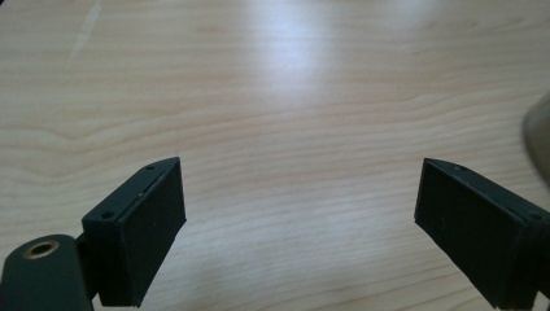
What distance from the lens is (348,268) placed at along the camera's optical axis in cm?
12.7

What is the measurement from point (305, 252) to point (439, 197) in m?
0.07

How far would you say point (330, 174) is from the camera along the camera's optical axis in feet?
0.51

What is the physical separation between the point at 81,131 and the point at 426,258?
195 millimetres

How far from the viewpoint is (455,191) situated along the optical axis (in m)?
0.07

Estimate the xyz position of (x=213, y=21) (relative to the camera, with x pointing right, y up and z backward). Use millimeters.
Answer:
(-52, 112, -234)

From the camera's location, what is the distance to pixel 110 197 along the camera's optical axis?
0.07 m

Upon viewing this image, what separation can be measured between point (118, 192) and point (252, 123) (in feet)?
0.36

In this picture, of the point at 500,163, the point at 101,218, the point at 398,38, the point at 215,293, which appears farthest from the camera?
the point at 398,38

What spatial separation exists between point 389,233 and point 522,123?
134mm

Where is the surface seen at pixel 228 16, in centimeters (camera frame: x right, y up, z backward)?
(-4.0, 12.0, -24.1)

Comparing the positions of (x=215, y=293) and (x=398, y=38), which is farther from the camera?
(x=398, y=38)

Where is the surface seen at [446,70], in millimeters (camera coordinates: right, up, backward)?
(133, 66, -217)

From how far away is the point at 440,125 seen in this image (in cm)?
18.2

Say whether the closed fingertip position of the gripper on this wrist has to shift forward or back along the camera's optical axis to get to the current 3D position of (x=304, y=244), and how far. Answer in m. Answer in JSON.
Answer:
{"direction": "forward", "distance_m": 0.019}

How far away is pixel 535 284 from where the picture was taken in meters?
0.06

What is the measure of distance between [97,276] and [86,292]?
15 millimetres

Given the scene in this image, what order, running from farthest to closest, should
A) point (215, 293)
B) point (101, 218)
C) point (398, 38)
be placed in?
point (398, 38) > point (215, 293) > point (101, 218)

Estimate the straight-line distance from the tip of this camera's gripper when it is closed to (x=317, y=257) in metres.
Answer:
0.04

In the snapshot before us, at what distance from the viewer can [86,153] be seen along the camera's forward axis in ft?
0.50

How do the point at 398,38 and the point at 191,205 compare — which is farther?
the point at 398,38

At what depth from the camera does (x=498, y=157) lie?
0.557ft

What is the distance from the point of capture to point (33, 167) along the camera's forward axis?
14.6 centimetres

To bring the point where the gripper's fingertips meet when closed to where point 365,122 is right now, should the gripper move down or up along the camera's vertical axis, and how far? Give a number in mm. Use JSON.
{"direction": "up", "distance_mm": 29}

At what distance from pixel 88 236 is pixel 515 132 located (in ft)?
0.77

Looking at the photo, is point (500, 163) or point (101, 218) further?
point (500, 163)

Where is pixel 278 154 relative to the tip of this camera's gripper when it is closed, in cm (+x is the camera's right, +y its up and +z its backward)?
(-0.8, 0.8, -4.7)
